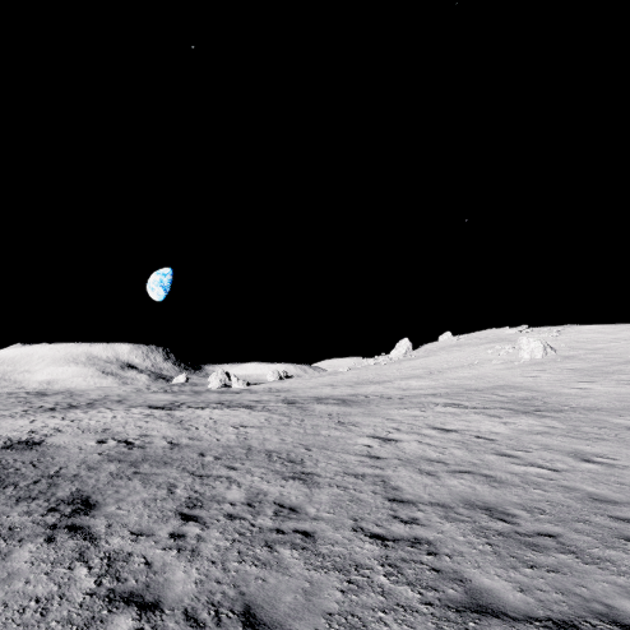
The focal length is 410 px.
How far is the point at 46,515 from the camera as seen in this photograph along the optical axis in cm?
774

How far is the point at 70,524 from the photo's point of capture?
7.30 metres

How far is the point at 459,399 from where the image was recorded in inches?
1067

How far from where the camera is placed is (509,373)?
127 ft

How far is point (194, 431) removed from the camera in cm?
1862

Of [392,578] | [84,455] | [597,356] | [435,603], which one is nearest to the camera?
[435,603]

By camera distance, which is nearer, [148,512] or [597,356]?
[148,512]

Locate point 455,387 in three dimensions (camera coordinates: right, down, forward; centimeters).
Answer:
(1155, 606, 3508)

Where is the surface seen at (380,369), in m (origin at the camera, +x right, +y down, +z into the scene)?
(8.74, 7.54, 56.89)

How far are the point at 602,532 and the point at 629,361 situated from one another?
113 feet

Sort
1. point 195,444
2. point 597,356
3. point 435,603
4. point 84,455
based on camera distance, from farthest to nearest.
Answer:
point 597,356 > point 195,444 > point 84,455 > point 435,603

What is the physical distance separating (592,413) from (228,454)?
16563 millimetres

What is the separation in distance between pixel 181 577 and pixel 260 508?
3.07 m

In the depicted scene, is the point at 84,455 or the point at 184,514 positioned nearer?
the point at 184,514

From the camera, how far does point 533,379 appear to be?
1329 inches

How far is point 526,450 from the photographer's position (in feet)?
44.8

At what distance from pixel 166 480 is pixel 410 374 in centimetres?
4025

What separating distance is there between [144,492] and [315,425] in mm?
11041

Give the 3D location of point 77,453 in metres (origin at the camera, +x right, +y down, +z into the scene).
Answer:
(-8.44, 4.93, 14.00)

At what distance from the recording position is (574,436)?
15.5m

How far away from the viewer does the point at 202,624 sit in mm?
4492

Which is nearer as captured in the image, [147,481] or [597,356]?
[147,481]

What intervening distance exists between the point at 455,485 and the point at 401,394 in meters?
23.3
